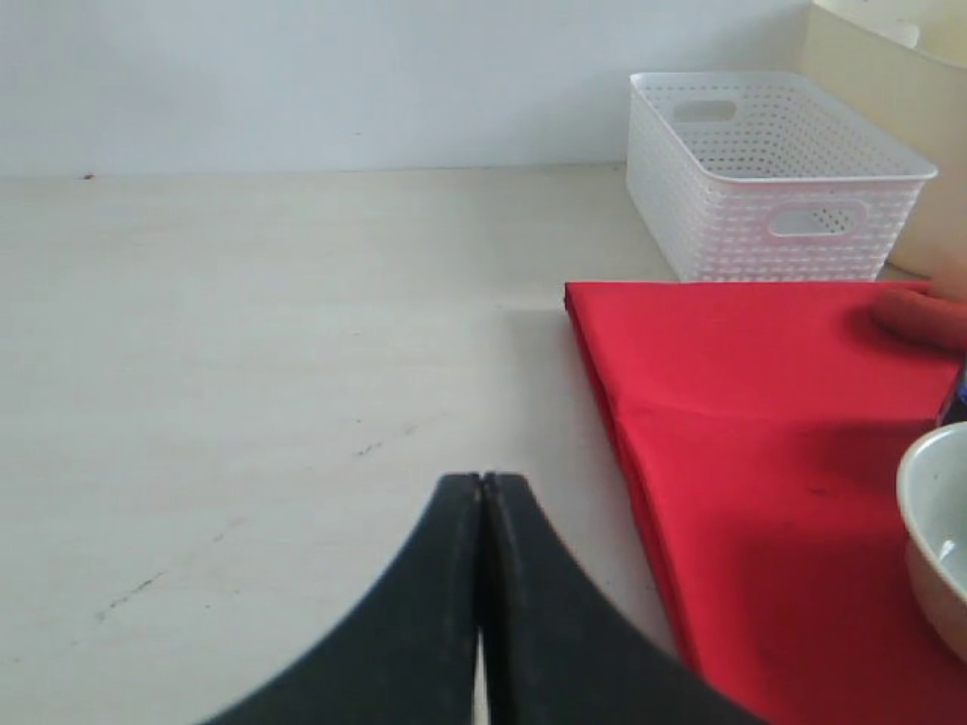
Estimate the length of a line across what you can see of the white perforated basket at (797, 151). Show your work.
Actual size: about 22.5 cm
Edge pixels: (627, 176), (933, 176)
Apparent size = 933 - 627 = 306 px
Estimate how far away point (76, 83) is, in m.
0.605
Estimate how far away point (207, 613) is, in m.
0.304
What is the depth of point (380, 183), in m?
0.652
